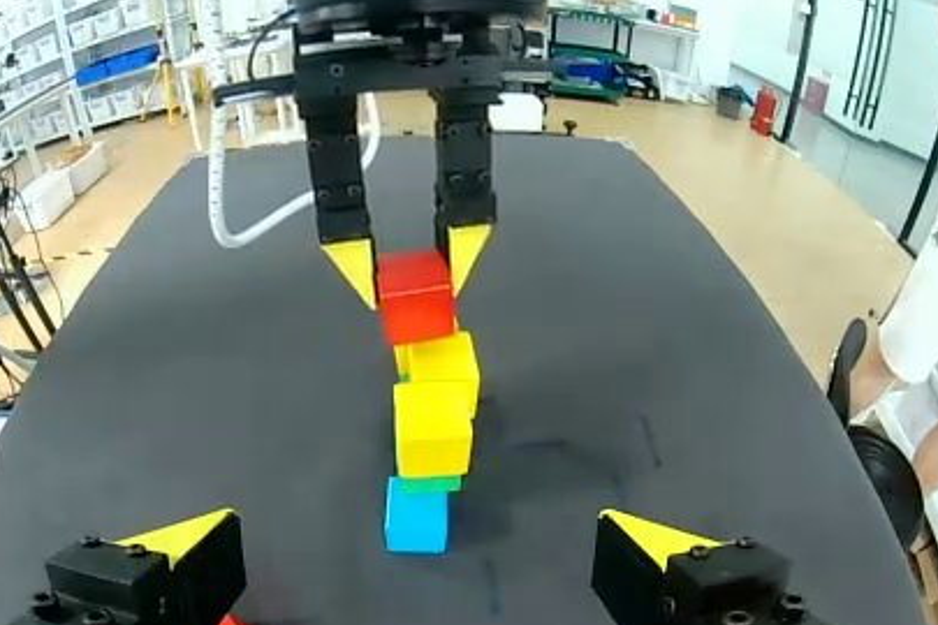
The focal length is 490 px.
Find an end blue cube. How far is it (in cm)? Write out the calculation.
Position in the image: (413, 515)
Edge pixels: (385, 515), (448, 515)
Apparent span = 448 - 385 = 63 px
True span: about 3.0 cm
Distance = focal length * true span / apparent span = 490 * 3.0 / 63 = 23.3 cm
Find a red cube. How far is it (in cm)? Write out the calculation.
Position in the image: (413, 281)
Edge pixels: (410, 254), (420, 341)
Apparent span = sqrt((420 - 410)^2 + (341 - 254)^2) = 88 px
True span: about 3.9 cm
Distance = focal length * true span / apparent span = 490 * 3.9 / 88 = 21.7 cm
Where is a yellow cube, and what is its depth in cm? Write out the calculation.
Position in the image: (434, 422)
Edge pixels: (433, 383), (433, 475)
Apparent span = 475 - 383 = 92 px
True span: about 3.9 cm
Distance = focal length * true span / apparent span = 490 * 3.9 / 92 = 20.8 cm
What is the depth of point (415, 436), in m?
0.19
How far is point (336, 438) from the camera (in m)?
0.30
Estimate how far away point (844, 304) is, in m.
1.64
